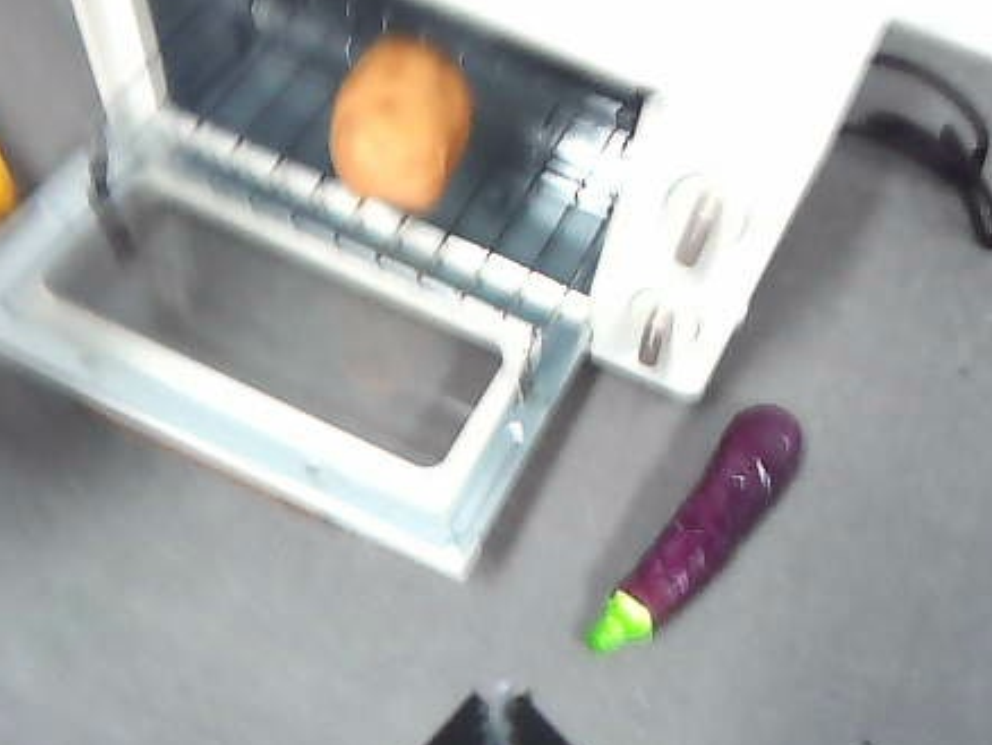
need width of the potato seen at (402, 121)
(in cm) 6.5 cm
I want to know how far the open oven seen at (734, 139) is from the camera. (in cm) 40.5 cm
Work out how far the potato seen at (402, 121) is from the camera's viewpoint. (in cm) 46.6 cm
